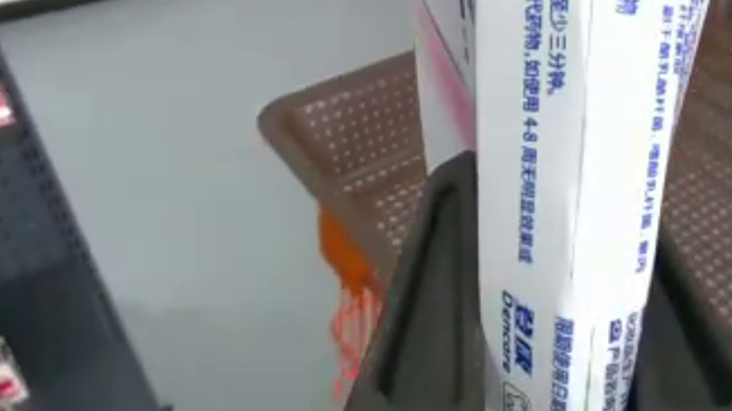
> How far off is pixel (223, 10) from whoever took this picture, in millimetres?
Pixel (223, 10) sits about 2527 millimetres away.
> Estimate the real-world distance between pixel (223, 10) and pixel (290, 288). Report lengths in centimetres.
118.9 centimetres
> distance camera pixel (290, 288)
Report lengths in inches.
Approximately 68.3 inches.
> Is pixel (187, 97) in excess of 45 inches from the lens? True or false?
True
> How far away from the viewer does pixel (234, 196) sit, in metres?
It's 1.940 metres away.
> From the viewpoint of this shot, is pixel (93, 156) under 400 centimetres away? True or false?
True
